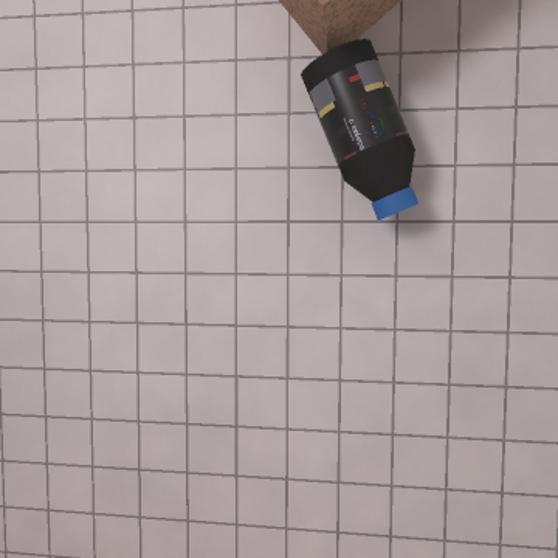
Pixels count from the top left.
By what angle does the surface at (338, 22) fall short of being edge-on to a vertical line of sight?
0°
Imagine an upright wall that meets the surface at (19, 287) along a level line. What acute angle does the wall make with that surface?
90°
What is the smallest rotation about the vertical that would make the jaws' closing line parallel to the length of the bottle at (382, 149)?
68°
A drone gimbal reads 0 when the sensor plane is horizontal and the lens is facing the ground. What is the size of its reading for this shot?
8°
